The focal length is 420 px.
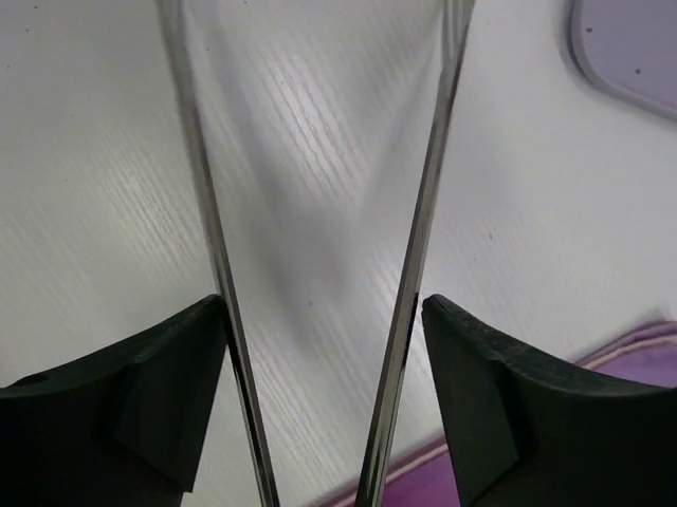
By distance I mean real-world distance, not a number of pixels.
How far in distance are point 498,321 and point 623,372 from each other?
0.282 feet

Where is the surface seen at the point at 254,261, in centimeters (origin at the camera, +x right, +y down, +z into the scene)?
(-4.3, 0.1, 20.6)

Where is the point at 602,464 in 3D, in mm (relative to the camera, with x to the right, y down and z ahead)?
(35, 27, 55)

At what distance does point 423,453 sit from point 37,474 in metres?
0.216

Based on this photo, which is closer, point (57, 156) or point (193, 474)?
point (193, 474)

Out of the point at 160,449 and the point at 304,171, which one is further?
the point at 304,171

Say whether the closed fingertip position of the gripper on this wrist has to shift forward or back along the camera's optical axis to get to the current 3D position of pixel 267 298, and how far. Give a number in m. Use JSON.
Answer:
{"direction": "forward", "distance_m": 0.061}

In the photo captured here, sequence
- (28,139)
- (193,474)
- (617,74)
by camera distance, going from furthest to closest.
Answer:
1. (617,74)
2. (28,139)
3. (193,474)

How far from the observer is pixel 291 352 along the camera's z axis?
0.714ft

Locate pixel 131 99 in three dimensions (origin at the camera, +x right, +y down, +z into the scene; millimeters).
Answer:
(-95, -72, 185)

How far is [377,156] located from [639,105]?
147mm

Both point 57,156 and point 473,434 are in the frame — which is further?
point 57,156

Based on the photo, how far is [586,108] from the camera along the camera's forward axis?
0.217 meters

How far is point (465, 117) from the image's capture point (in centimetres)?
20.9

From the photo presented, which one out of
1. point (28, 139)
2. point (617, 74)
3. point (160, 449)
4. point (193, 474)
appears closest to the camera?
point (160, 449)

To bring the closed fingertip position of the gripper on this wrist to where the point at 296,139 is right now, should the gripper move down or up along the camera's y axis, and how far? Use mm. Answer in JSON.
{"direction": "up", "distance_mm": 74}

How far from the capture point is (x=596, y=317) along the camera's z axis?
0.241 metres

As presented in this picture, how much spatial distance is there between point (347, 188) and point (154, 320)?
11.6 centimetres

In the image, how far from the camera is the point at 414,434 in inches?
9.36

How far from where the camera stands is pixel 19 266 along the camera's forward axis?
0.190m

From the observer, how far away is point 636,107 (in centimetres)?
22.1

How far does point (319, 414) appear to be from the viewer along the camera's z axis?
22.7 cm

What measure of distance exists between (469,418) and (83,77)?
20.4cm

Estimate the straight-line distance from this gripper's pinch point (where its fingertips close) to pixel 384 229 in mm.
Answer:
76

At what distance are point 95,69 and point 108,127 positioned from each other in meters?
0.025

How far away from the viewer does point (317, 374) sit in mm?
222

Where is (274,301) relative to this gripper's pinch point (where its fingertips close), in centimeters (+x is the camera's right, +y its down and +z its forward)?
(-2.8, 0.5, 6.2)
